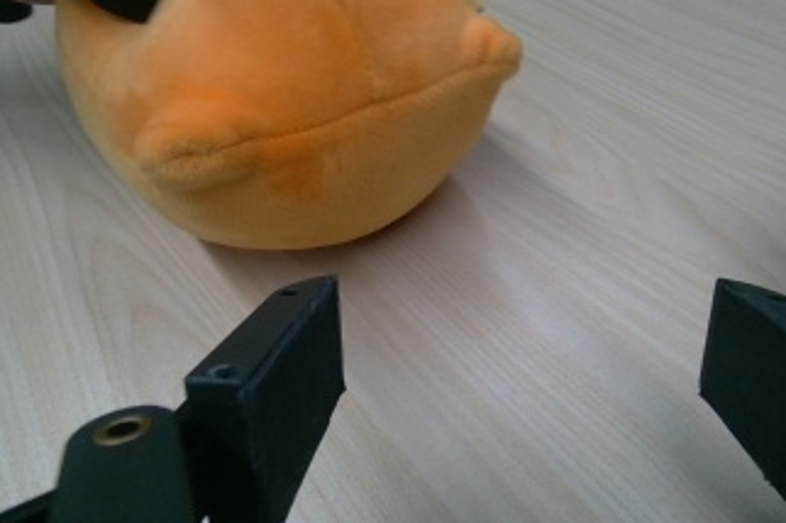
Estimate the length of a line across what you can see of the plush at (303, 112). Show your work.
True span ~ 12.3 cm
Edges: (79, 112), (486, 112)
Span in the image = 486 - 79 = 407 px
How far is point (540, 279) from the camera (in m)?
0.187
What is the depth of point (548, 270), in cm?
18.9
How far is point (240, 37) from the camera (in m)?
0.135
